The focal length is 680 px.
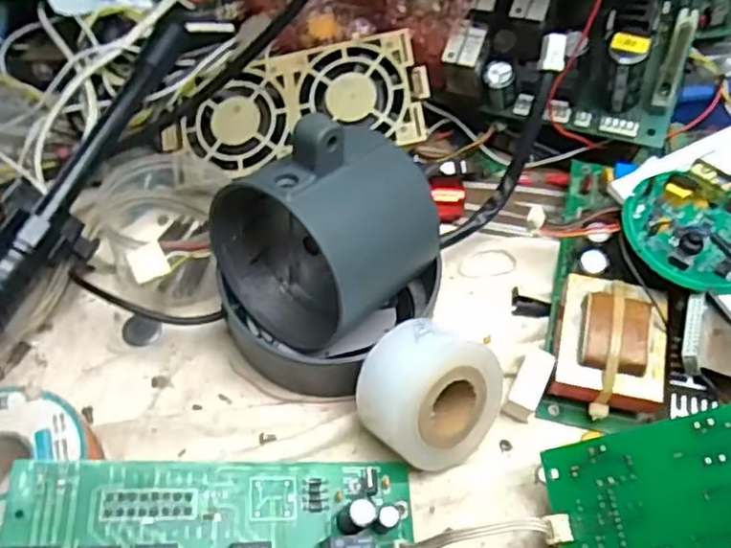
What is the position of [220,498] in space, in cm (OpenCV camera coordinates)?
(-5.9, 9.1, 27.6)

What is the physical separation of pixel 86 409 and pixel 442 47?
259 millimetres

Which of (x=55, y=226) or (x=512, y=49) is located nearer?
(x=55, y=226)

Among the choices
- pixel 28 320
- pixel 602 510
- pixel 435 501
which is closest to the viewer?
pixel 602 510

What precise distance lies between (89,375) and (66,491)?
3.24 inches

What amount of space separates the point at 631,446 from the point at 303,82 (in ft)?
0.805

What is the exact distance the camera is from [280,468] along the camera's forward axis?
0.951 ft

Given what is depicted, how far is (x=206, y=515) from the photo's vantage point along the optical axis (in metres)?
0.271

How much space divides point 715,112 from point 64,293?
0.377m

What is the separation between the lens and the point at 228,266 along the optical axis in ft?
1.060

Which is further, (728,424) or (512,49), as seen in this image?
(512,49)

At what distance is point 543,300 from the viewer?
0.366 m

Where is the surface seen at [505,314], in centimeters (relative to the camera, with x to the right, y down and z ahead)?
(7.5, 2.2, 36.4)

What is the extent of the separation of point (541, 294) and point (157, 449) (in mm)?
209

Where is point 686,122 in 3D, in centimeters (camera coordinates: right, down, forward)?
(18.9, -8.9, 40.2)

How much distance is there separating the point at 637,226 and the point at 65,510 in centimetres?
28.0

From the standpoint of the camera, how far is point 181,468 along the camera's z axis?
27.8 cm

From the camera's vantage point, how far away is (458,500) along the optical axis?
0.306 meters

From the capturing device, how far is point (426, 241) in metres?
0.312

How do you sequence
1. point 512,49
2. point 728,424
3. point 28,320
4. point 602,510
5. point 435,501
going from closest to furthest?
point 728,424 → point 602,510 → point 435,501 → point 28,320 → point 512,49

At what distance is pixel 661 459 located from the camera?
0.253m

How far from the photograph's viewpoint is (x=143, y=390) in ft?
1.082

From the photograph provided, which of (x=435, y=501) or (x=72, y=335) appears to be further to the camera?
(x=72, y=335)
